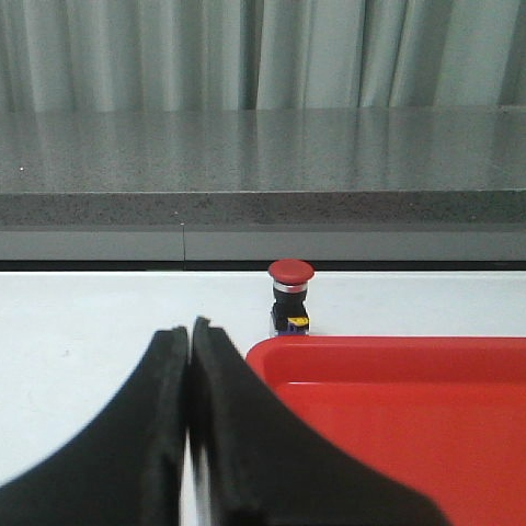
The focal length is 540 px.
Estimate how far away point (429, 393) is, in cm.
42.0
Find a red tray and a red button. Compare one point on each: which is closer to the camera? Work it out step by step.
Red tray: at (434, 411), depth ≈ 40.2 cm
Red button: at (286, 271), depth ≈ 46.0 cm
Compare the depths: 40.2 < 46.0
Closer to the camera: red tray
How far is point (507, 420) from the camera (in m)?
0.391
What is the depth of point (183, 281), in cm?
61.8
